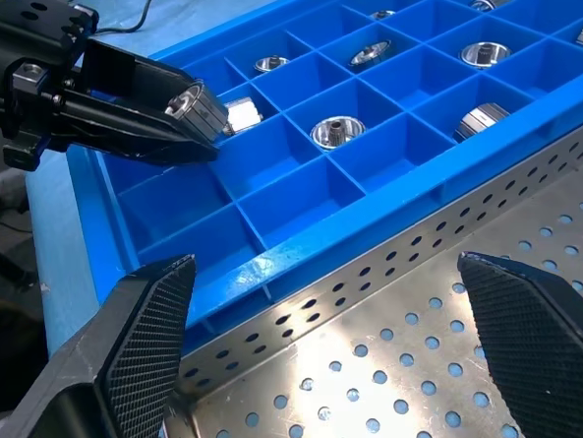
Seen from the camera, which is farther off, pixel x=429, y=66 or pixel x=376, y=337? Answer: pixel x=429, y=66
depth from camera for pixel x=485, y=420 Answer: 16.9 cm
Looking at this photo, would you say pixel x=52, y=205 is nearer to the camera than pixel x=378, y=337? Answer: no
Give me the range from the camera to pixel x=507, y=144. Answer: 17.2 cm
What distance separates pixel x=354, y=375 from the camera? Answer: 18.6 cm
